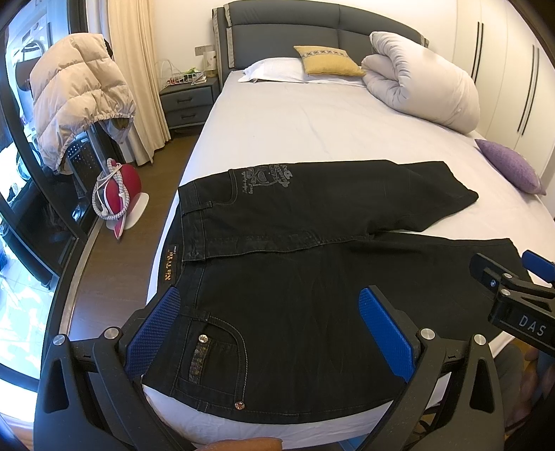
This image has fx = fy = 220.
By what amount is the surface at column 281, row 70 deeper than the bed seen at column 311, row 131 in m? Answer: The gap is 0.634 m.
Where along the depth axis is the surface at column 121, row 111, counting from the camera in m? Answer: 0.770 m from the camera.
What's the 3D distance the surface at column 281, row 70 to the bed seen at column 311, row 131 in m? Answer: Roughly 1.036 m in a straight line.
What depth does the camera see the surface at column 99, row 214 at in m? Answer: Roughly 1.054 m.
